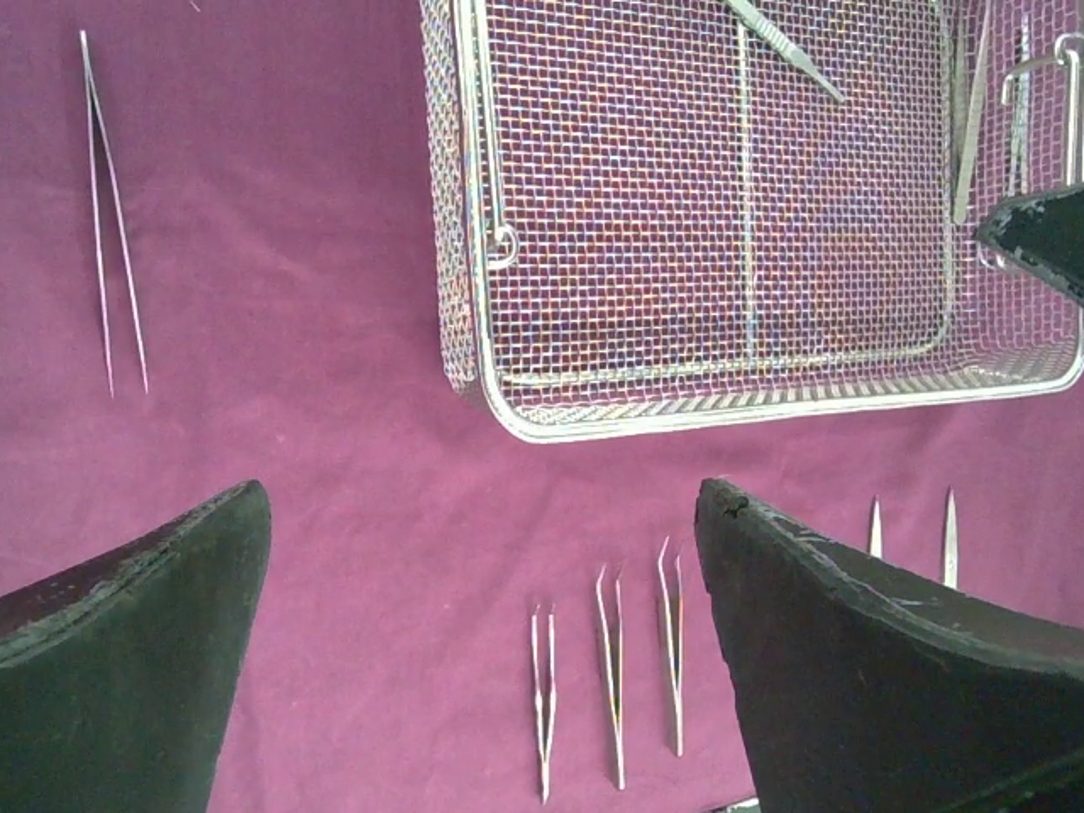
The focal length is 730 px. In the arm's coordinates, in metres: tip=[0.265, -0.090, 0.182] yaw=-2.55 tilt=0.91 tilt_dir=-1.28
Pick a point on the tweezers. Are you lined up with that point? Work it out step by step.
Tweezers: at (94, 102)
Spot straight below the gripper: (341, 441)
Error right in the picture ~ -0.092 m
Error up in the picture ~ 0.129 m
Picture right, in the arm's axes = (cos(yaw), sin(yaw)) = (cos(-2.55), sin(-2.55)) = (-0.830, -0.558)
Picture up, in the arm's axes = (-sin(yaw), cos(yaw)) = (0.558, -0.830)
Move = error right * picture right + error up * picture up = -0.092 * (-0.830, -0.558) + 0.129 * (0.558, -0.830) = (0.148, -0.056) m
New position = tip + move = (0.265, -0.090) + (0.148, -0.056) = (0.413, -0.146) m
Distance to move = sqrt(0.148**2 + (-0.056)**2) = 0.158 m
Lined up (within 0.02 m)? 0.158 >= 0.02, so no
